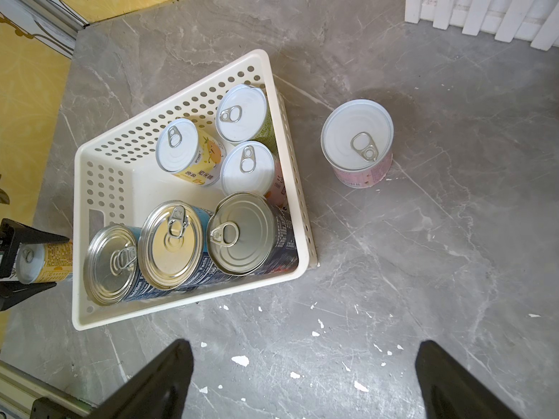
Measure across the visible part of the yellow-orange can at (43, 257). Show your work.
Real span ≈ 6.3 cm
Endpoints: (42, 243), (45, 282)
Span in pixels = √((45 - 42)² + (282 - 243)²) = 39 px
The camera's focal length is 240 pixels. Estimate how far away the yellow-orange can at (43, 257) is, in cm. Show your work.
Distance from the camera = focal length × real span / span in pixels = 240 × 6.3 / 39 = 38.8 cm
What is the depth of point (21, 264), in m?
0.41
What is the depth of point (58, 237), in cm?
42.1
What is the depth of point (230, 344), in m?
0.33
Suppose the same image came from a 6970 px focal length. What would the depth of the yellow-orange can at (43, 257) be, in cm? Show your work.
Distance from the camera = focal length × real span / span in pixels = 6970 × 6.3 / 39 = 1125.9 cm
